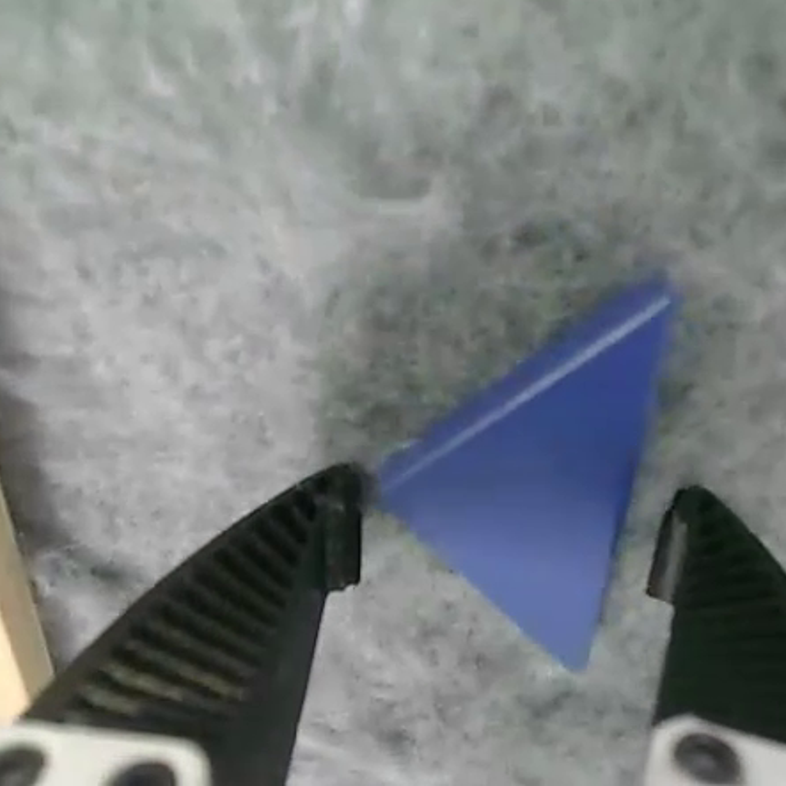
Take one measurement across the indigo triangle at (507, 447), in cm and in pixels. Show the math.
Physical size ~ 2.9 cm
Edges: (430, 428), (635, 479)
Size in pixels = sqrt((635 - 430)**2 + (479 - 428)**2) = 211 px
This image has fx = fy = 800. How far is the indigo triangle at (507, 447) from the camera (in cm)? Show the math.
Distance from the camera = focal length * physical size / size in pixels = 800 * 2.9 / 211 = 11.0 cm
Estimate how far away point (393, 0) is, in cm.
8.4
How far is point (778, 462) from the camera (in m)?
0.110
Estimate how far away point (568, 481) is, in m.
0.114
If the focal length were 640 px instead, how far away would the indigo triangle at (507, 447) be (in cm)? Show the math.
Distance from the camera = focal length * physical size / size in pixels = 640 * 2.9 / 211 = 8.8 cm
